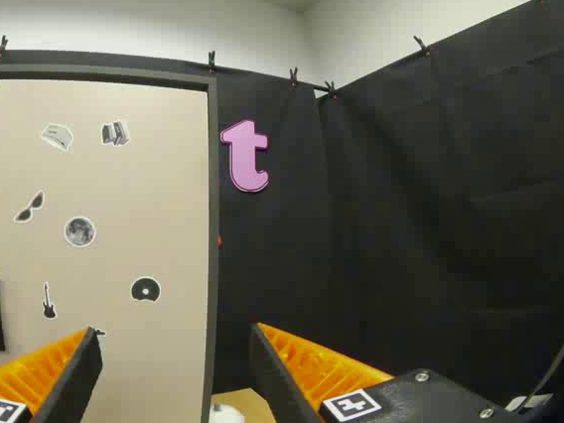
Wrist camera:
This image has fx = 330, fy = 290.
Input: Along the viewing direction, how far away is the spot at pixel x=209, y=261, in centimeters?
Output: Roughly 49.8 centimeters.
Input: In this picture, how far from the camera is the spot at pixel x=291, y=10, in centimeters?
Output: 177.7 centimeters or so.
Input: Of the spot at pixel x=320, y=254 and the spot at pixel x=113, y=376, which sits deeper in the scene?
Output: The spot at pixel x=320, y=254 is the more distant one.
